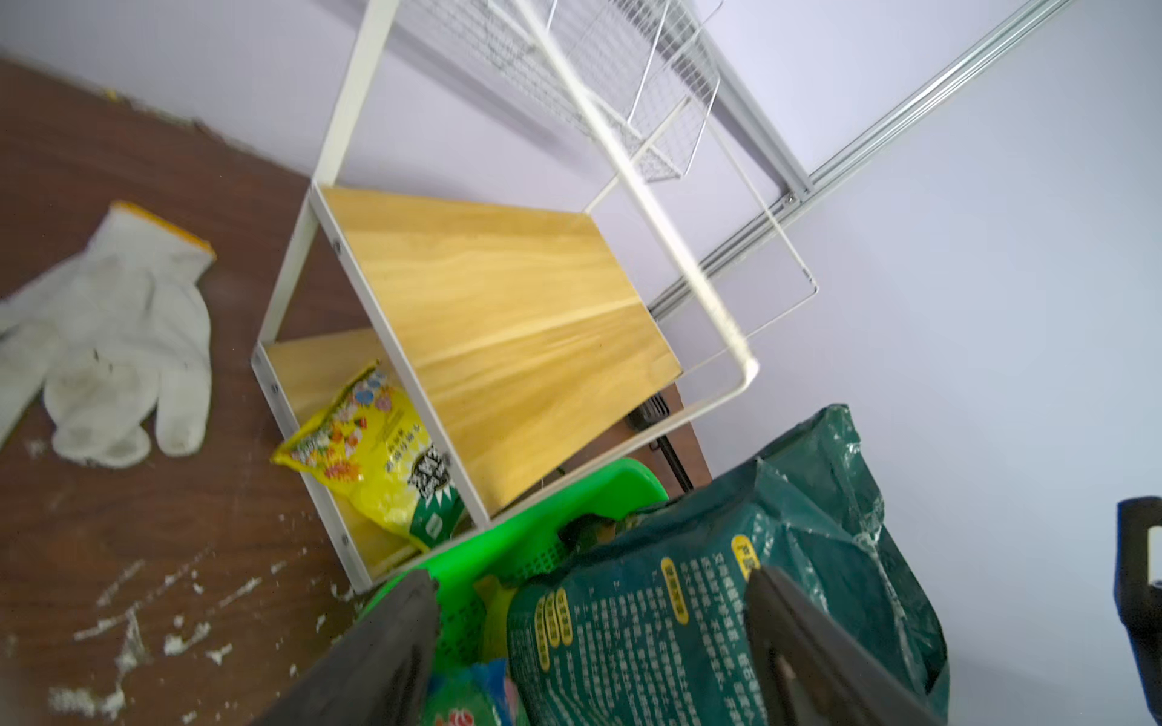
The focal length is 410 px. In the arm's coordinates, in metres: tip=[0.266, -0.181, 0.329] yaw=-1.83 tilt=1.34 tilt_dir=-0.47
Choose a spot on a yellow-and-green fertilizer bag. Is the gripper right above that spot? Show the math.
Yellow-and-green fertilizer bag: at (365, 447)
Spot straight below the gripper: (397, 666)
Offset right in the image: about -0.018 m
Offset up in the image: about 0.149 m
Image right, in the arm's axes = (cos(yaw), sin(yaw)) = (cos(-1.83), sin(-1.83)) = (-0.256, -0.967)
Image up, in the arm's axes = (-sin(yaw), cos(yaw)) = (0.967, -0.256)
Move = offset right * image right + offset up * image up = -0.018 * (-0.256, -0.967) + 0.149 * (0.967, -0.256) = (0.149, -0.021) m
Goal = tip + move = (0.266, -0.181) + (0.149, -0.021) = (0.415, -0.202) m
Distance to move = sqrt(0.149^2 + (-0.021)^2) = 0.150 m
Lined up (within 0.02 m)? 0.150 >= 0.02, so no
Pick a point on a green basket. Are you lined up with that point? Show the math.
Green basket: at (595, 497)
Spot straight below the gripper: (397, 666)
Offset right in the image: about 0.212 m
Offset up in the image: about 0.181 m
Image right, in the arm's axes = (cos(yaw), sin(yaw)) = (cos(-1.83), sin(-1.83)) = (-0.256, -0.967)
Image up, in the arm's axes = (-sin(yaw), cos(yaw)) = (0.967, -0.256)
Move = offset right * image right + offset up * image up = 0.212 * (-0.256, -0.967) + 0.181 * (0.967, -0.256) = (0.121, -0.251) m
Goal = tip + move = (0.266, -0.181) + (0.121, -0.251) = (0.387, -0.432) m
Distance to move = sqrt(0.121^2 + (-0.251)^2) = 0.279 m
Lined up (within 0.02 m)? 0.279 >= 0.02, so no
